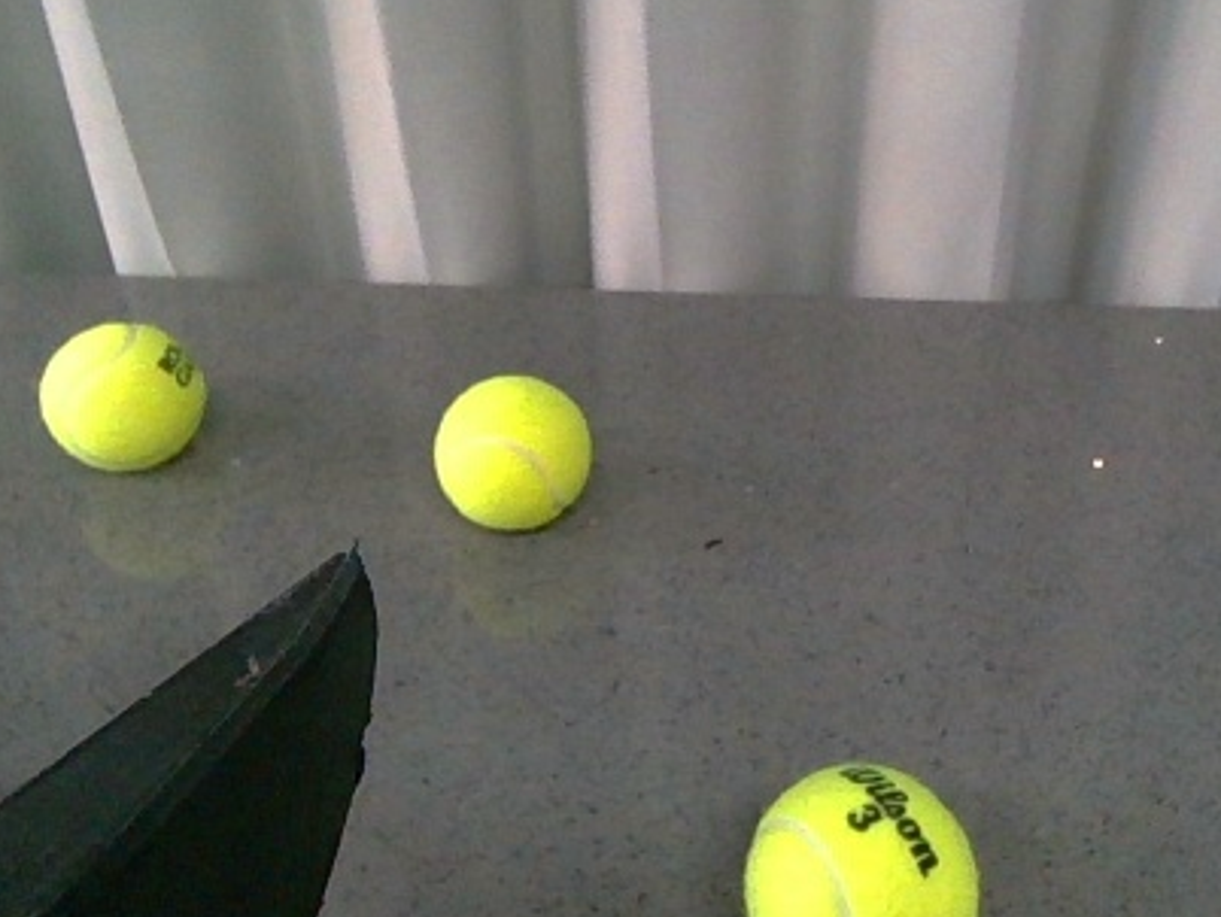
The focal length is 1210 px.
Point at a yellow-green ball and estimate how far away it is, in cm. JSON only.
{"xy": [123, 393], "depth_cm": 54.0}
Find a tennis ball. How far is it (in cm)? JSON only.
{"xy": [864, 888], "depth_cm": 32.3}
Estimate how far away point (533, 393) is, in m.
0.523
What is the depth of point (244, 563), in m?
0.512
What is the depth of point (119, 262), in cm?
73.9
